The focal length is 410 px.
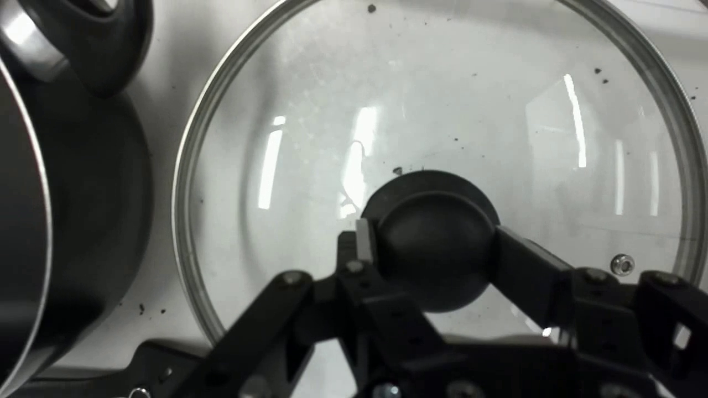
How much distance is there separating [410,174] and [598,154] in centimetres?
14.5

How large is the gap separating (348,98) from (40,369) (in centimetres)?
21.6

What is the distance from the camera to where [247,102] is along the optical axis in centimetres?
25.5

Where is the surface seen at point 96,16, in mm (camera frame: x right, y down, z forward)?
(-103, -73, 162)

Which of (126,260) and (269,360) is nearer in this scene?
(269,360)

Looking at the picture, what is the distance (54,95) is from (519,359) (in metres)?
0.206

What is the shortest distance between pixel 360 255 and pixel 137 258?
0.176m

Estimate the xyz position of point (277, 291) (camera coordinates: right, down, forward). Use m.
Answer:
(-0.021, 0.025, 0.111)

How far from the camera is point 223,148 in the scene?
0.856 ft

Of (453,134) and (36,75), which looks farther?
(453,134)

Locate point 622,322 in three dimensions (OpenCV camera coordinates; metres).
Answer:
(0.064, 0.029, 0.096)

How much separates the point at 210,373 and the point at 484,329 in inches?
8.77

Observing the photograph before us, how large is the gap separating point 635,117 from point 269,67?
0.221 meters

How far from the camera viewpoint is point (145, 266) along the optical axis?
0.279 m

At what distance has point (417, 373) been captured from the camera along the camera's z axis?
0.254 ft

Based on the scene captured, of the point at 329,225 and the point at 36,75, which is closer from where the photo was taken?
the point at 36,75

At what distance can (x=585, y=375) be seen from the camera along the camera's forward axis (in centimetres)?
7.7

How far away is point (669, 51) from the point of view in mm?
232

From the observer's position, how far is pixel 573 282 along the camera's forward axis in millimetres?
118

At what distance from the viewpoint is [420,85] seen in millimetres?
245

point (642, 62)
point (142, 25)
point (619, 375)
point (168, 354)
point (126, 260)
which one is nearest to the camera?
point (619, 375)

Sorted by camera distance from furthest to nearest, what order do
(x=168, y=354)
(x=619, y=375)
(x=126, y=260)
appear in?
(x=168, y=354), (x=126, y=260), (x=619, y=375)

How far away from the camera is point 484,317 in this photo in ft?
0.874
